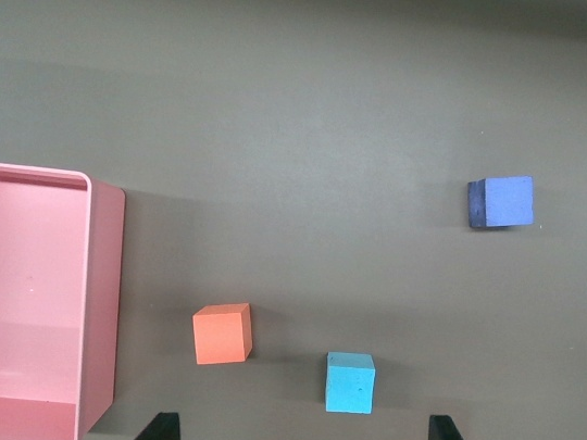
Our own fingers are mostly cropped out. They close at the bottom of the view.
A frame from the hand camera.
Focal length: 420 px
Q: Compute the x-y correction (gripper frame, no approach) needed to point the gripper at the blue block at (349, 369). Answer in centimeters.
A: Right 3.0 centimeters and down 9.9 centimeters.
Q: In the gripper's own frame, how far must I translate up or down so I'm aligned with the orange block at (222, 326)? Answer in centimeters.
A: Down 4.3 centimeters.
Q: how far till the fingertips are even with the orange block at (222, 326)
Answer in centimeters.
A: 34.8 centimeters.
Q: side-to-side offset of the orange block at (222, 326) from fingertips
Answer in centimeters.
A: Left 12.5 centimeters.
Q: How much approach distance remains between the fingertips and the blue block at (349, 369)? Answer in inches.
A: 13.9 inches.
